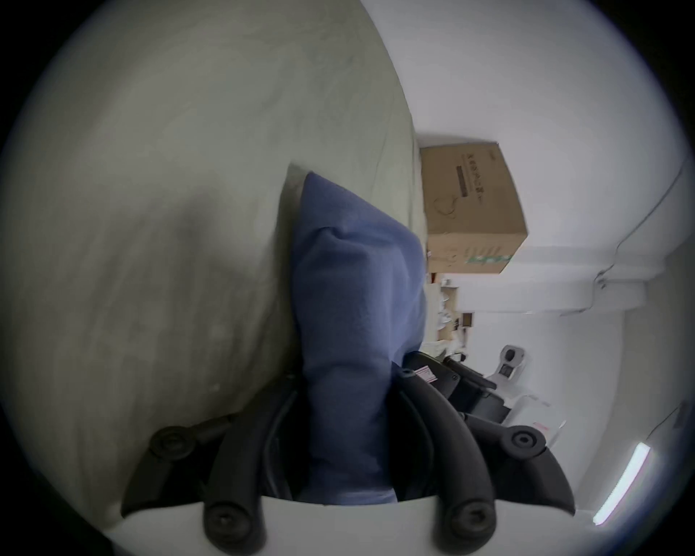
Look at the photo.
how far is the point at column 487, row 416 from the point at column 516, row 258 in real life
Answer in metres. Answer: About 2.755 m apart.
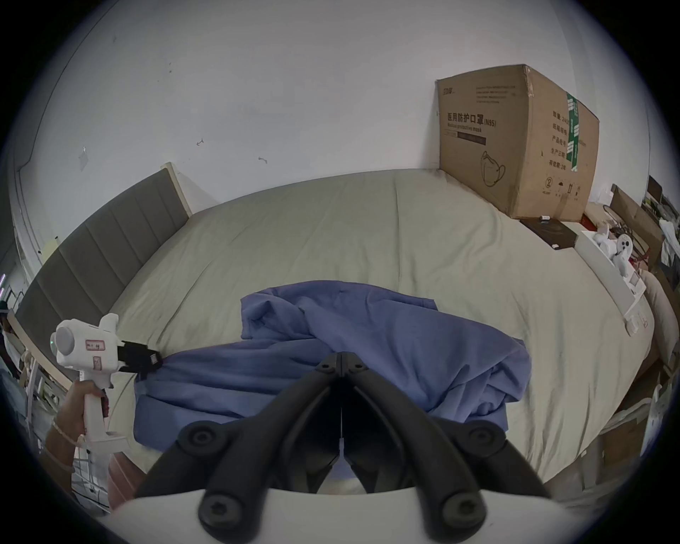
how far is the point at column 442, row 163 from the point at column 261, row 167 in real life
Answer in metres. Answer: About 0.949 m apart.
